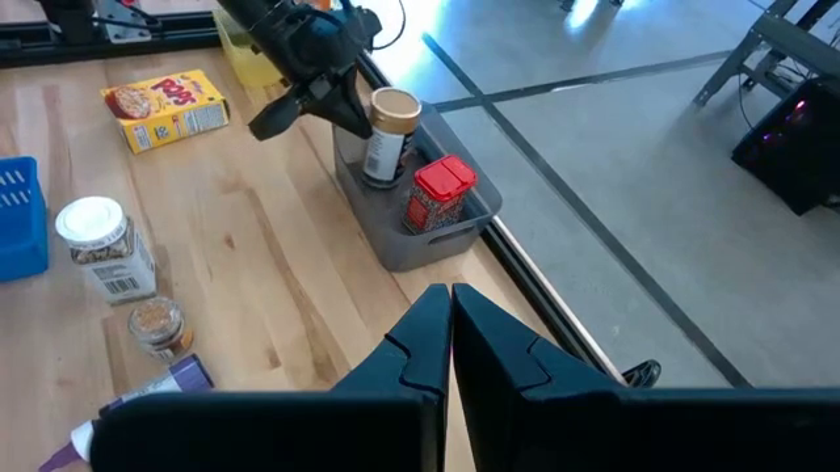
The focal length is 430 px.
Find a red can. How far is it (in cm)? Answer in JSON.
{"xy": [444, 178], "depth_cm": 46.6}
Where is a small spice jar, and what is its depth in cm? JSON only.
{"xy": [159, 328], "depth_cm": 34.4}
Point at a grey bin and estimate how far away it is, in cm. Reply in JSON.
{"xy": [407, 249], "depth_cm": 44.5}
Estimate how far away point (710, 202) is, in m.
2.100
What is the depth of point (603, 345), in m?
1.494
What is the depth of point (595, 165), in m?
2.092
